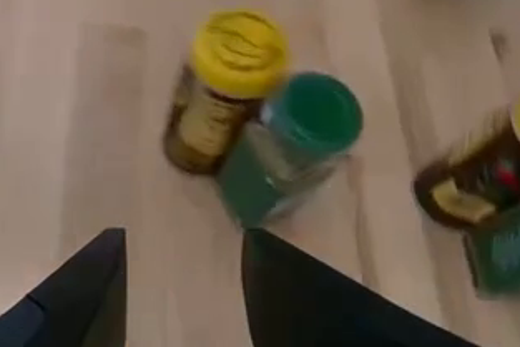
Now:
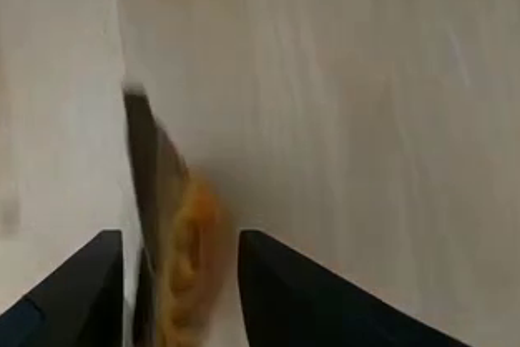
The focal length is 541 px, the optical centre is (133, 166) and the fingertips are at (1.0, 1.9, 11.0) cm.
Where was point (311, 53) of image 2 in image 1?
[171, 294]
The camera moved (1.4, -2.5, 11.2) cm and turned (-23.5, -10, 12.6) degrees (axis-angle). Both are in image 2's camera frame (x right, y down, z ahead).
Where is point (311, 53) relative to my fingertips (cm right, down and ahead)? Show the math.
In image 1: (171, 294)
Lens distortion: small
Corrected for the turn = (171, 294) rotated by (23.5, 10, -12.6) degrees = (271, 48)
Parallax in x = 271 - 311 = -40 px
Pixels from centre = 271 - 133 = 138 px
Depth = (focal length * move right - pixels from centre * move ahead) / parallax = (541 * 1.4 - 138 * 11.2) / (-40) = (757.4 - 1545.6) / (-40) = -788.2 / (-40) = 19.7 cm
Right of the camera = (x - centre x) * depth / focal length = (311 - 133) * 19.7 / 541 = 6.5 cm
Down from the camera = (y - centre y) * depth / focal length = (53 - 166) * 19.7 / 541 = -4.1 cm
Offset = (right, down, depth) - fingertips = (6.5, -4.1, 19.7) - (1.0, 1.9, 11.0) = (5.5, -6.0, 8.7) cm
Between the fingers? no
